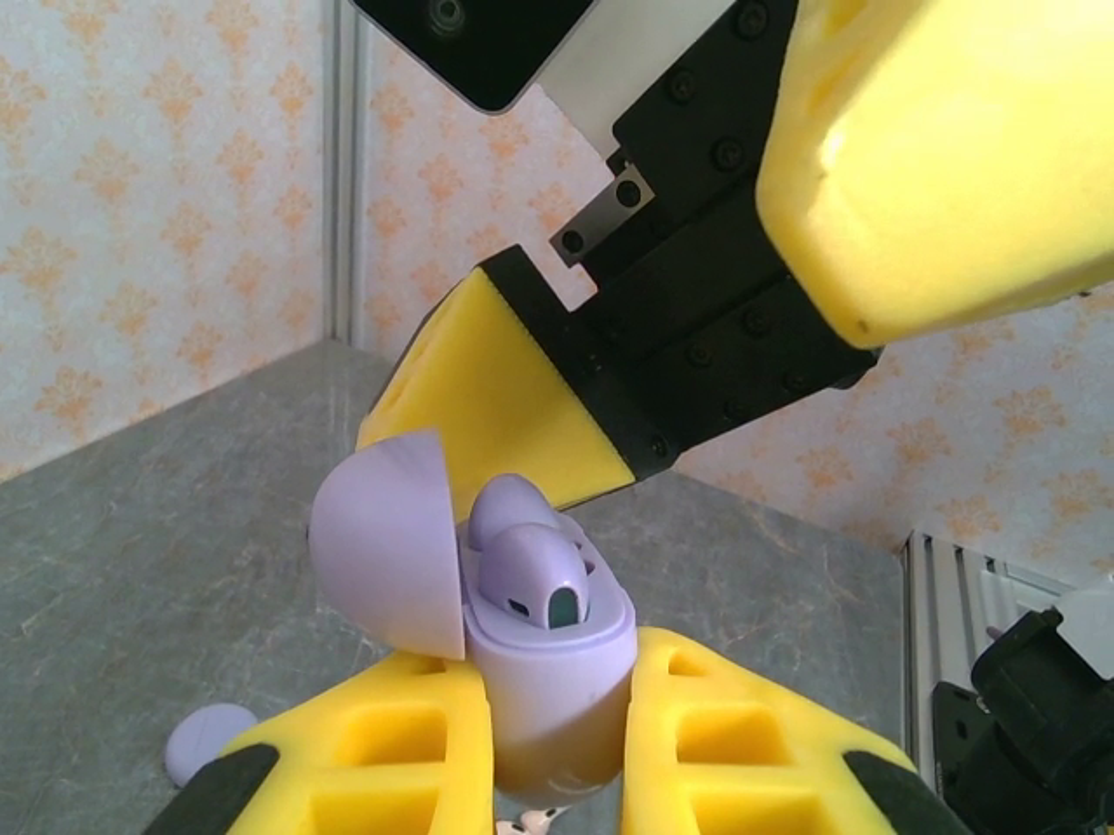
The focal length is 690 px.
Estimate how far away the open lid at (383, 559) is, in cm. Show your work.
True span ≈ 2.3 cm
Opposite edges: (375, 444), (390, 645)
Span in the image = sqrt((390 - 375)^2 + (645 - 444)^2) = 202 px
Distance from the camera = focal length * true span / span in the image = 690 * 2.3 / 202 = 7.9 cm
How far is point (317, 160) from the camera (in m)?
0.790
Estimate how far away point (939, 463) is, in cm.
66.8
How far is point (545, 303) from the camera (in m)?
0.153
